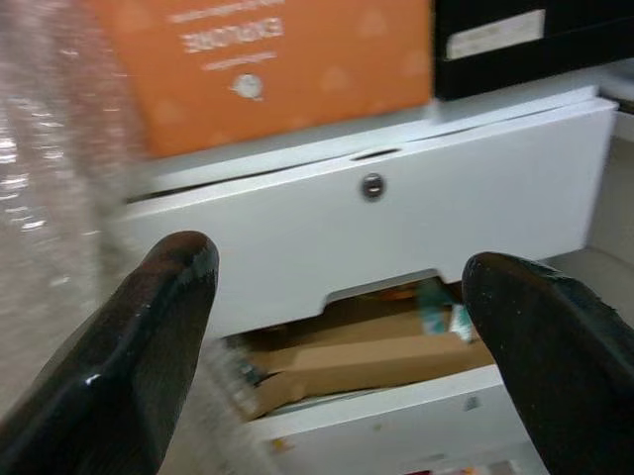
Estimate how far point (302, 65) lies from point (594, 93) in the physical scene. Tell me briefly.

About 243 mm, straight-line.

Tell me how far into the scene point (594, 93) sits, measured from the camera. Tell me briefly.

Approximately 329 mm.

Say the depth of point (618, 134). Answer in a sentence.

That's 356 mm.

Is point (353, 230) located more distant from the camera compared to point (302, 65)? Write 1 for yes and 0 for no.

1

